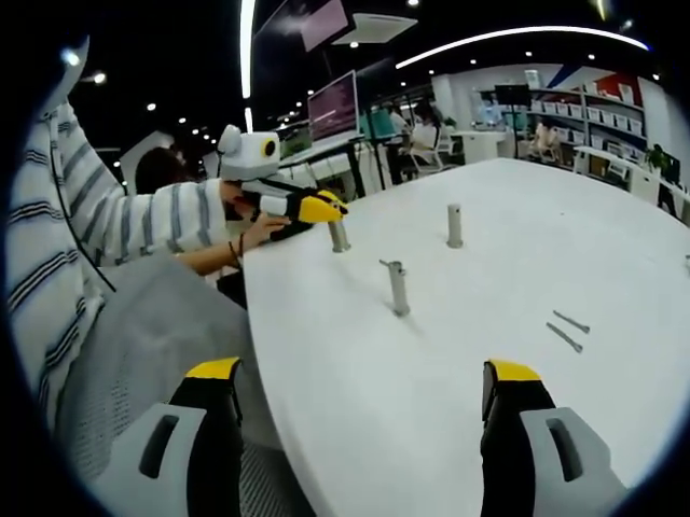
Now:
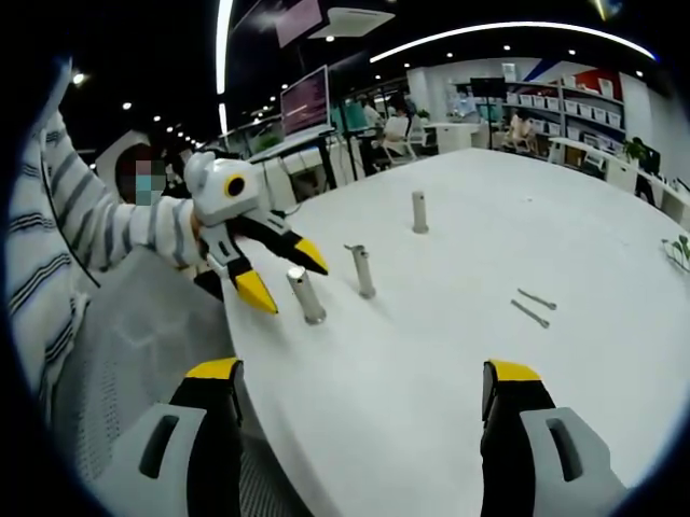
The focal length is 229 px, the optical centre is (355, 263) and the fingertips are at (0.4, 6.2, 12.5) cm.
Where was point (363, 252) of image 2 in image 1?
[401, 269]
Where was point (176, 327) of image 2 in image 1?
[194, 334]
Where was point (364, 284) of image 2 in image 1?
[399, 302]
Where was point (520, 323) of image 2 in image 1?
[554, 346]
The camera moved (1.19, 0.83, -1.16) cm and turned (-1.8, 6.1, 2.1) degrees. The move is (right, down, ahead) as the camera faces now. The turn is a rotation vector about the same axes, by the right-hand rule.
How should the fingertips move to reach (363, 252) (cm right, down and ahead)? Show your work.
In image 1: (401, 269)
Lens distortion: small
With the camera's turn undone = (401, 269) rotated by (1.8, -6.1, -2.1) degrees = (376, 261)
Disparity in x = 376 - 363 = 13 px
Pixels from centre = 376 - 355 = 21 px
Depth = (focal length · move right - pixels from centre · move ahead) / disparity = (229 · 1.19 - 21 · (-1.16)) / 13 = (272.51 - (-24.36)) / 13 = 296.87 / 13 = 22.8 cm
Right of the camera = (x - centre x) · depth / focal length = (363 - 355) · 22.8 / 229 = 0.8 cm
Down from the camera = (y - centre y) · depth / focal length = (252 - 263) · 22.8 / 229 = -1.1 cm
From the fingertips = (right, down, depth) - fingertips = (0.8, -1.1, 22.8) - (0.4, 6.2, 12.5) = (0.4, -7.3, 10.3) cm
Between the fingers? no
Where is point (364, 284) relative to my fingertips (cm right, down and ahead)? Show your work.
In image 1: (399, 302)
Lens distortion: too large to triangulate
Depth ≈ 24.7 cm
Right of the camera = (x - centre x) · depth / focal length = (364 - 355) · 24.7 / 229 = 1.0 cm
Down from the camera = (y - centre y) · depth / focal length = (284 - 263) · 24.7 / 229 = 2.3 cm
From the fingertips = (right, down, depth) - fingertips = (1.0, 2.3, 24.7) - (0.4, 6.2, 12.5) = (0.6, -3.9, 12.2) cm
Between the fingers? no
